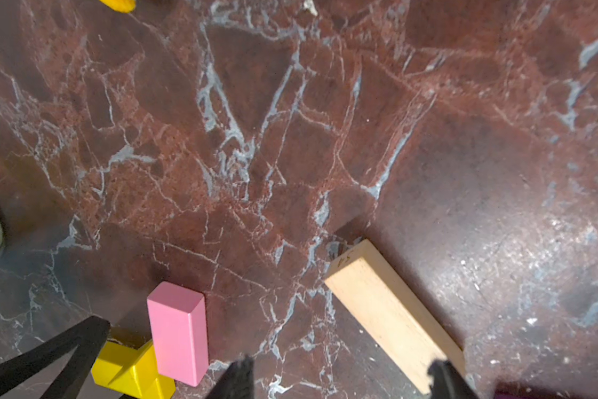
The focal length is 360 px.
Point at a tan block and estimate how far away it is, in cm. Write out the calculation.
Location: (392, 314)
Opposite edges: (373, 340), (420, 299)
Size in pixels = √((420 − 373)² + (340 − 299)²) = 62 px
Real size ≈ 2.9 cm
Depth = focal length × real size / size in pixels = 360 × 2.9 / 62 = 16.8 cm
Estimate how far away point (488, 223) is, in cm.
15.1
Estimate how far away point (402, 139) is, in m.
0.147
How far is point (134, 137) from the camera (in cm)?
18.3
